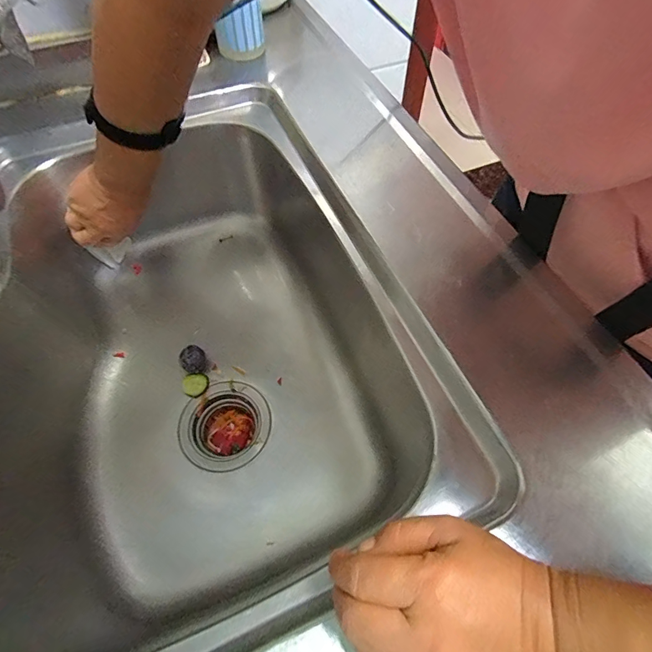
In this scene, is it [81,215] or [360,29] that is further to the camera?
[360,29]

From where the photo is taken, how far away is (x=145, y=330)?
0.55 meters

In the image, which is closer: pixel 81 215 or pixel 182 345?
pixel 81 215

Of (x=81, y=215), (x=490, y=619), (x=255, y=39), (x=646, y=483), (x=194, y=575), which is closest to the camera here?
(x=490, y=619)

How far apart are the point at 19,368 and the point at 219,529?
0.984 ft

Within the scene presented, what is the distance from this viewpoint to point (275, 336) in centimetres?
56.1

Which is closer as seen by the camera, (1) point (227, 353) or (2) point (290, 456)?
(2) point (290, 456)

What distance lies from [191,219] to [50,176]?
0.609 feet

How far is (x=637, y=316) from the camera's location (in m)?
0.32

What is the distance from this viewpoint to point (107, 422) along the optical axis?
470 millimetres

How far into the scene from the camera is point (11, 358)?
1.500 ft

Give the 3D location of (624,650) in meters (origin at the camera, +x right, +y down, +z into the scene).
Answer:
(0.125, 0.136, 0.165)

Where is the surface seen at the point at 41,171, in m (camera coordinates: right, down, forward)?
(-0.333, -0.181, 0.459)

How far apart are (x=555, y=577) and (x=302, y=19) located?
2.579ft

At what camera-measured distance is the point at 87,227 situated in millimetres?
467

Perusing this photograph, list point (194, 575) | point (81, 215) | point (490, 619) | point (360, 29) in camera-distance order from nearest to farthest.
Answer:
point (490, 619)
point (194, 575)
point (81, 215)
point (360, 29)

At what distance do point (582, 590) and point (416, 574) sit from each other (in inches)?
3.10

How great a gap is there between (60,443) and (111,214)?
267 millimetres

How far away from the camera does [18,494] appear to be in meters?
0.40

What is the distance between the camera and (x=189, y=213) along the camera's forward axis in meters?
0.61

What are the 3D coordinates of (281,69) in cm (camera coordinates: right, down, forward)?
(-7.6, -44.4, 67.9)

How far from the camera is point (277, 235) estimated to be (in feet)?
2.01

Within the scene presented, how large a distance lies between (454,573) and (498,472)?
112 mm
